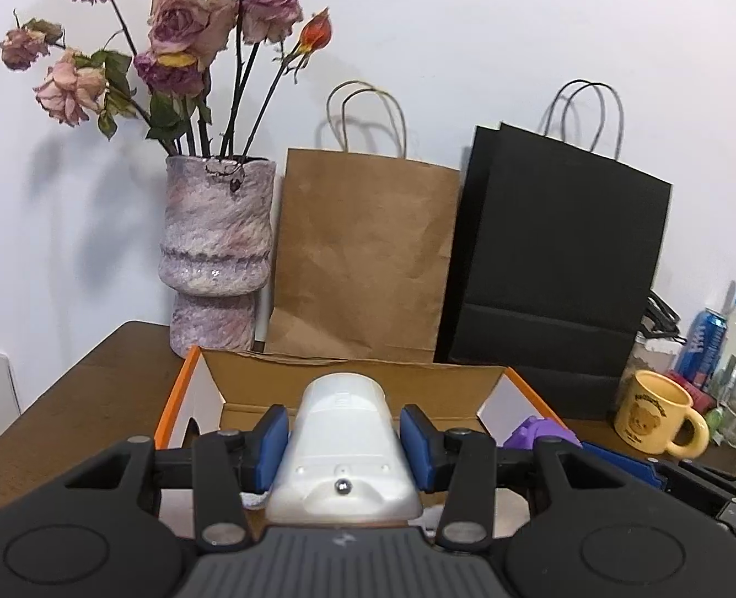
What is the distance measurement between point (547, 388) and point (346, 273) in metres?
0.284

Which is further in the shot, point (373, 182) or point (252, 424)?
point (373, 182)

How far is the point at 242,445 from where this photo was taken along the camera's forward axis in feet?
0.331

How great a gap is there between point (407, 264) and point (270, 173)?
7.27 inches

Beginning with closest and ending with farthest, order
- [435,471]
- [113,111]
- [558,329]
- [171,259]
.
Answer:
[435,471] < [113,111] < [171,259] < [558,329]

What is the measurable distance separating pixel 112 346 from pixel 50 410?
148 millimetres

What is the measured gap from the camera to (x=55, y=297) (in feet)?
1.790

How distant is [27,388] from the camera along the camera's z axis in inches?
23.75

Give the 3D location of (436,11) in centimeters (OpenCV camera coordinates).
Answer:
(9.3, -37.0, 43.0)

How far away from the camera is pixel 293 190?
0.470m

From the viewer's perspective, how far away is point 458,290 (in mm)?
459

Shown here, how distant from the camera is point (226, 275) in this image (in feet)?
1.360

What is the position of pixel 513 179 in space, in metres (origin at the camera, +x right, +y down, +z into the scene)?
(0.155, -0.127, 0.404)

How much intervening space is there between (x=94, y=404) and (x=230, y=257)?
213mm

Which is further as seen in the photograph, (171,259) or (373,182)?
(373,182)

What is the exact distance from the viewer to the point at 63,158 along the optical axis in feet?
1.558

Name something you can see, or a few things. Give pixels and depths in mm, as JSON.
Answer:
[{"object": "speckled pink vase", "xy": [216, 253], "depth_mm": 400}, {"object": "open orange-and-brown cardboard box", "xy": [490, 386], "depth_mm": 436}]

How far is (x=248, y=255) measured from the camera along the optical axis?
0.424m
